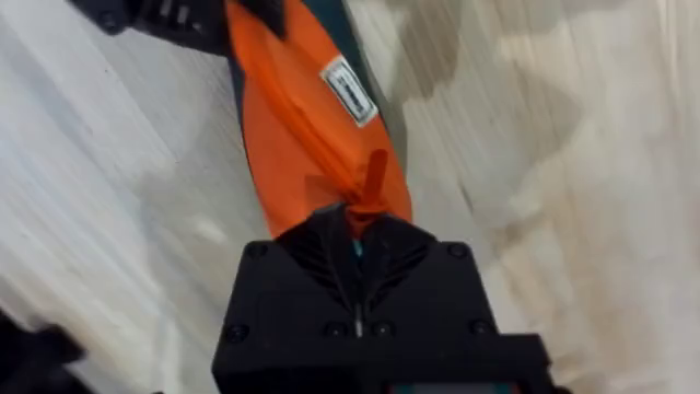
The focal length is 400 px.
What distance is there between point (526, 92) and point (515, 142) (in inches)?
1.30

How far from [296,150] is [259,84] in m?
0.04

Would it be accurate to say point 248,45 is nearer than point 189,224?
Yes

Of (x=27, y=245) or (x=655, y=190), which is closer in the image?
(x=655, y=190)

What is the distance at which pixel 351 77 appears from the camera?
0.23 metres

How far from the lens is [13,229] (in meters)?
0.34

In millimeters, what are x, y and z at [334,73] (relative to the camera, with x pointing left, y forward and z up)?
(12, 222, 65)

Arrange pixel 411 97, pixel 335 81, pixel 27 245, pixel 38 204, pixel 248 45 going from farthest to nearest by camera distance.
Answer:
pixel 27 245, pixel 38 204, pixel 411 97, pixel 335 81, pixel 248 45

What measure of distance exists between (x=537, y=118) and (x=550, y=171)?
0.04 metres

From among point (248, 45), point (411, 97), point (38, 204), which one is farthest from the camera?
point (38, 204)

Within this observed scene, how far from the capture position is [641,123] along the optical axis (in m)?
0.25

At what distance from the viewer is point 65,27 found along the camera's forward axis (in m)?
0.26

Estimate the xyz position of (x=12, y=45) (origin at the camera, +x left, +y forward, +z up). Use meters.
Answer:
(0.229, 0.267, 0.098)

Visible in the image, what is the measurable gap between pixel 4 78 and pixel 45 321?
0.24m

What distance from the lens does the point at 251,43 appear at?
18.6 centimetres

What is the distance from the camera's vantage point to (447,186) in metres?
0.28

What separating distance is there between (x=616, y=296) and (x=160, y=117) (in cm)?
36.7

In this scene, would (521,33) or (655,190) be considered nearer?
(521,33)

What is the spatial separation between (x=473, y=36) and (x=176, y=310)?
1.102ft

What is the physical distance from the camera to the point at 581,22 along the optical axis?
0.23 m

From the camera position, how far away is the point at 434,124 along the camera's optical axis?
0.26 metres

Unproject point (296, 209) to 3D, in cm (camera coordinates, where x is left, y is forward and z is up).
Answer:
(3.2, 21.9, -1.0)

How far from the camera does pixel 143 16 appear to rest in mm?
172
